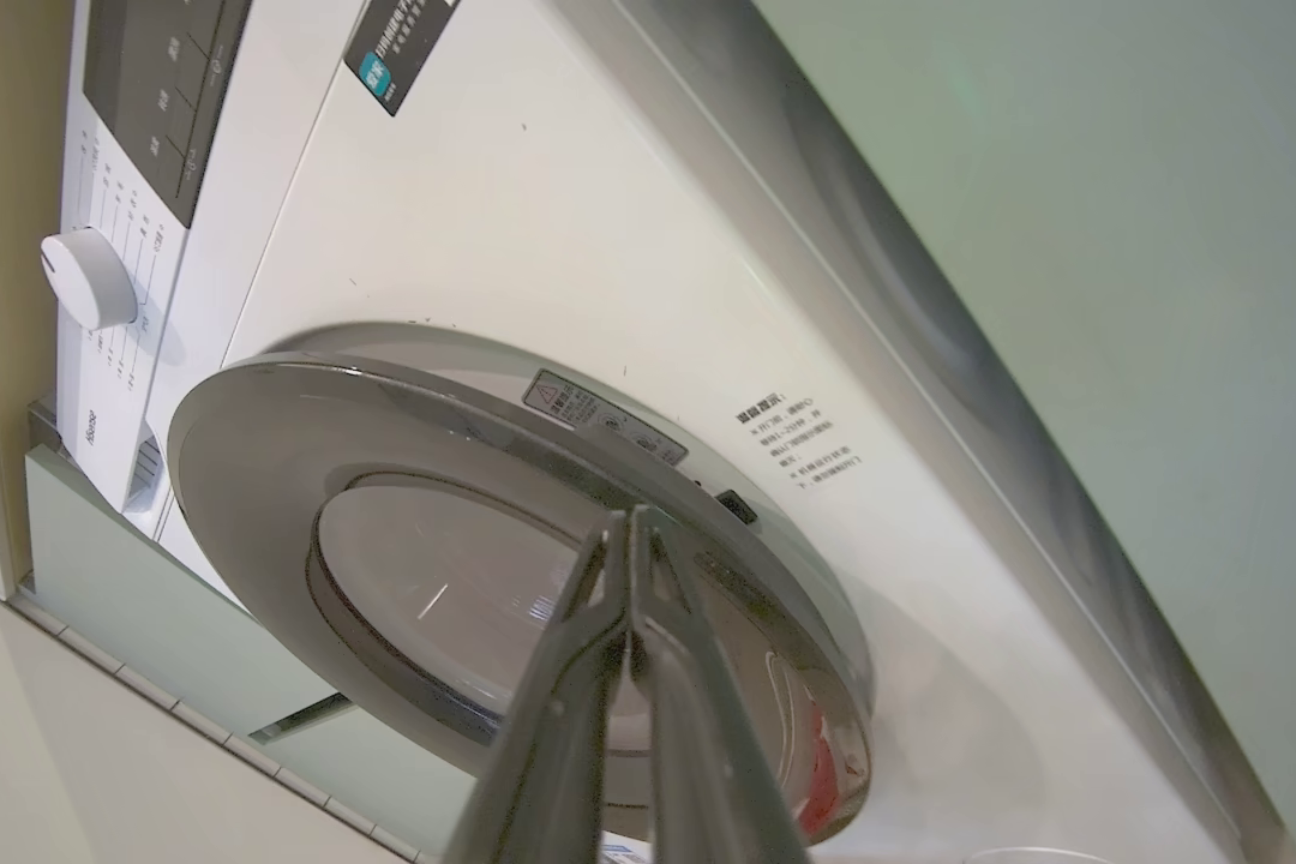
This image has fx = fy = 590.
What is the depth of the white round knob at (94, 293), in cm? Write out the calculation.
Real span: about 5.4 cm
Edges: (73, 229), (106, 328)
Span in pixels = sqrt((106 - 73)^2 + (328 - 229)^2) = 104 px
Depth = focal length * real span / span in pixels = 590 * 5.4 / 104 = 30.6 cm
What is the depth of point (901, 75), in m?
0.16
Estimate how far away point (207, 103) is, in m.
0.23
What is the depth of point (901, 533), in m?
0.24
